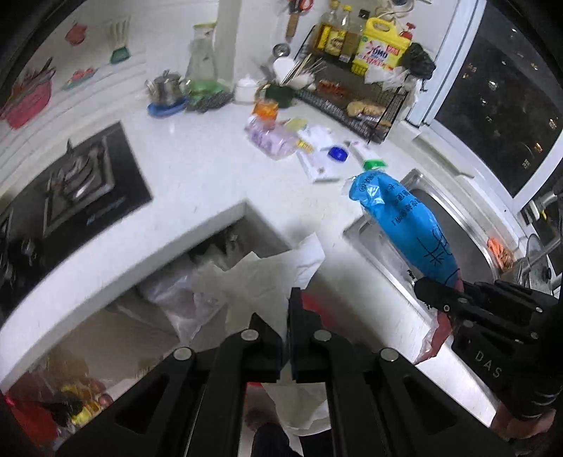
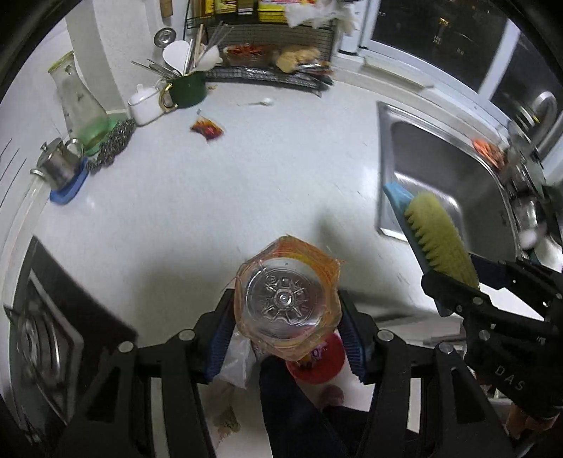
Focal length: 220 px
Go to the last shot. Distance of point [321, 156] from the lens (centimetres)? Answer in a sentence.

The camera is 30 centimetres from point [321, 156].

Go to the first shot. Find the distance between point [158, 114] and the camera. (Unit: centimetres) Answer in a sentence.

It's roughly 41 centimetres from the lens.

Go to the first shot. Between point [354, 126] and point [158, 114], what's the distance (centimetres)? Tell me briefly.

Estimated: 50 centimetres.

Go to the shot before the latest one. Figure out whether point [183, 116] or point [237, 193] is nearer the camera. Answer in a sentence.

Point [237, 193] is nearer.

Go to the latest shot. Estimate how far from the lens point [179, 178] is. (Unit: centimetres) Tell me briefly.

Approximately 27 centimetres.

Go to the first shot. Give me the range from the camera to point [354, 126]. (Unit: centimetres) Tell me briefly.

Somewhere near 49 centimetres.

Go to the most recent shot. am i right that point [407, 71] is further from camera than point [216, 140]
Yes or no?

Yes

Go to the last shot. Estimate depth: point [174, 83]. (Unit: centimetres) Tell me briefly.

30 centimetres.

